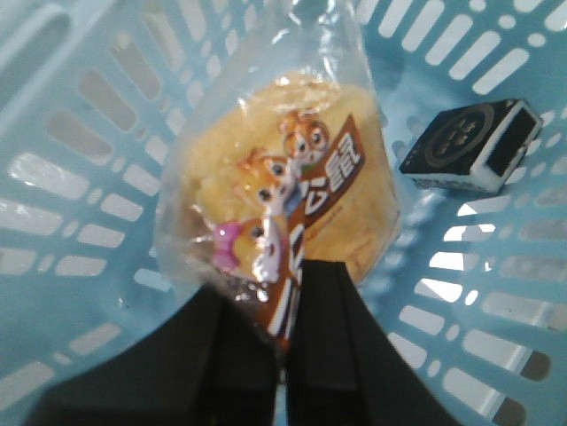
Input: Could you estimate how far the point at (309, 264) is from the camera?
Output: Approximately 11cm
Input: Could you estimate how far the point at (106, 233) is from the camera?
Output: Approximately 25cm
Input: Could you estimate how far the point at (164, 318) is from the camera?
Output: Approximately 28cm
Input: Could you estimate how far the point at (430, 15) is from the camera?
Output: Approximately 27cm
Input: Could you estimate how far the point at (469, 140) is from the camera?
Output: Approximately 26cm
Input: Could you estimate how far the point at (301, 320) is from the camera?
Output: Approximately 9cm
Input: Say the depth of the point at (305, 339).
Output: Approximately 8cm
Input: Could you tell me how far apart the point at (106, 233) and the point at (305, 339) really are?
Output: Approximately 20cm
